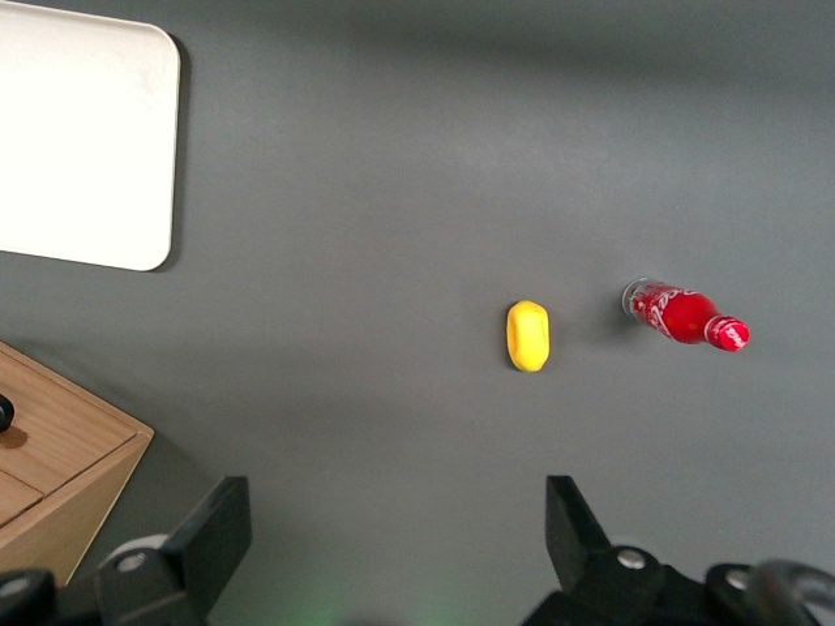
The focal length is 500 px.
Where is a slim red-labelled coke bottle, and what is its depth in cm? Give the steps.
Location: (683, 313)
Edge pixels: (677, 341), (694, 292)
Size in the image = sqrt((694 - 677)**2 + (341 - 292)**2) = 52 px
Physical size ~ 5.1 cm
Distance from the camera = focal length * physical size / size in the image = 500 * 5.1 / 52 = 49.0 cm
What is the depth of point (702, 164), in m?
0.565
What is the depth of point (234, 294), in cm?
59.3
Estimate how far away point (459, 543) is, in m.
0.655
